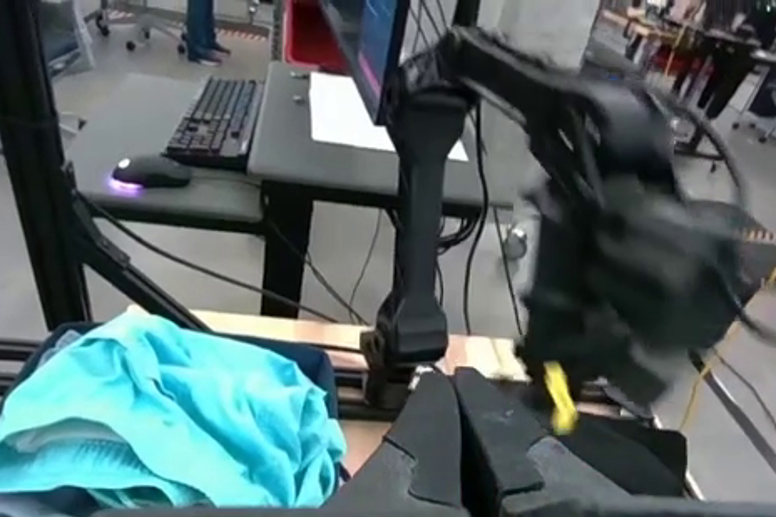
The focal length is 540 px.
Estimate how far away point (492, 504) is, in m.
0.07
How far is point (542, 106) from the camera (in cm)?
37.1
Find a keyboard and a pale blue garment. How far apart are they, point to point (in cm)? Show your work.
Keyboard: at (214, 133), depth ~ 100.9 cm
Pale blue garment: at (169, 415), depth ~ 40.3 cm
Gap across the image ~ 43.6 cm
Depth gap = 100.9 - 40.3 = 60.6 cm
Distance = sqrt(gap across the image**2 + depth gap**2) = sqrt(43.6**2 + 60.6**2) = 74.7 cm
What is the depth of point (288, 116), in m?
1.03
